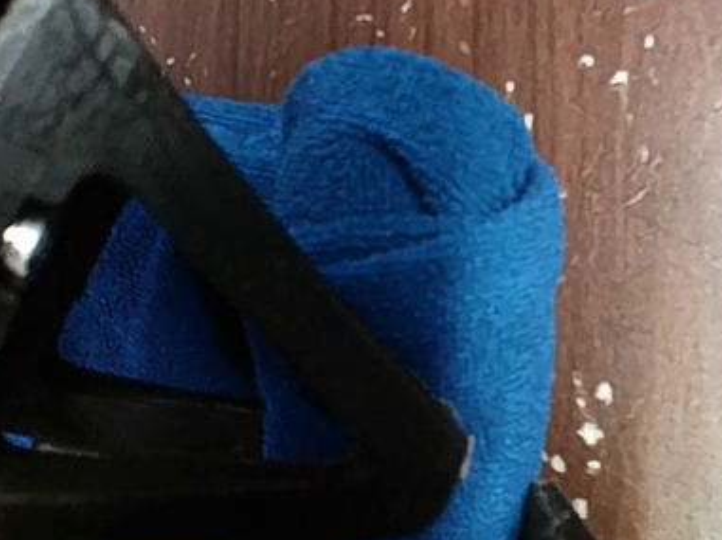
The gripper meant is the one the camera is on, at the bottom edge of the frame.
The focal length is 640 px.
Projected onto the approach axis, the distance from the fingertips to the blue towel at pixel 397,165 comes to 0.012 m.
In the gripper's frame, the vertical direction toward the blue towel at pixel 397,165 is up.
